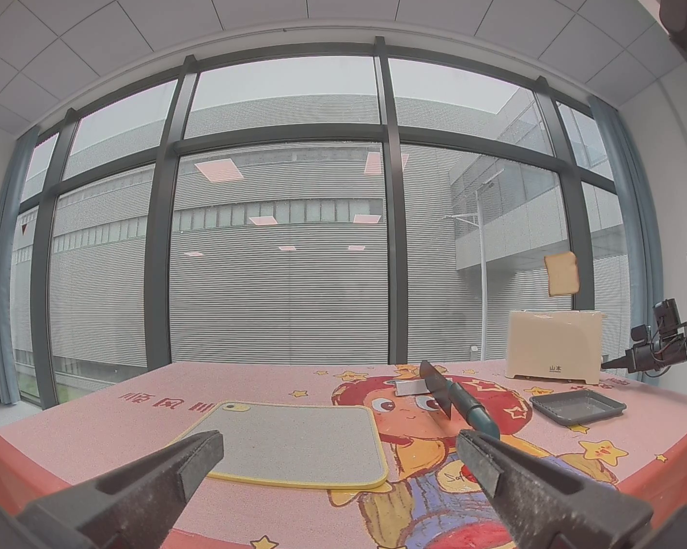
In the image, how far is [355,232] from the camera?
1.503 m

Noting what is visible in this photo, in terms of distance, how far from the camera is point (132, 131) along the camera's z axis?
1.516 metres

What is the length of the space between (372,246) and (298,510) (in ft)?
4.588

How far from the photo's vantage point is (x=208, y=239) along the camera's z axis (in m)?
1.475

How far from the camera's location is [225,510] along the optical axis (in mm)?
154

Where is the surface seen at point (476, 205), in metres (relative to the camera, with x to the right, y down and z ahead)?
(0.848, -0.453, 1.514)

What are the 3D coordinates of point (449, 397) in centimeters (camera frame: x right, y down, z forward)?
(15.7, 17.5, 32.4)

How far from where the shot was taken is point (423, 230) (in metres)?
1.490

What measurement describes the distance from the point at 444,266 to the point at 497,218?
19.94 inches

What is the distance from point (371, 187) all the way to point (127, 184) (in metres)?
1.752

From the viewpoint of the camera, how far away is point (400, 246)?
4.457 ft

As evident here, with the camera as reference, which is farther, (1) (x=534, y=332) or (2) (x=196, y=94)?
(2) (x=196, y=94)

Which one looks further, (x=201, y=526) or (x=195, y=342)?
(x=195, y=342)

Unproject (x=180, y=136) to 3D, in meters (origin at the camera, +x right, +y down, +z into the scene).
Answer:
(-1.146, -1.040, 1.532)

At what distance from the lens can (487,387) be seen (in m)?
0.448

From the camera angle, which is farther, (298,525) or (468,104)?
(468,104)

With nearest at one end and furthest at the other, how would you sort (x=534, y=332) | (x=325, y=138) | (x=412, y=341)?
1. (x=534, y=332)
2. (x=412, y=341)
3. (x=325, y=138)

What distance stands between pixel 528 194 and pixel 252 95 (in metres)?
2.047

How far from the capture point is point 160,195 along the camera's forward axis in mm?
1376

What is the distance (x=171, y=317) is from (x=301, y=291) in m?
0.879

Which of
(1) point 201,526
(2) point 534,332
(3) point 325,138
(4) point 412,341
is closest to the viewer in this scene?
(1) point 201,526

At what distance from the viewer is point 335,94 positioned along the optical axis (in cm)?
160.5

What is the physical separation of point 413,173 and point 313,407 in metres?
1.509
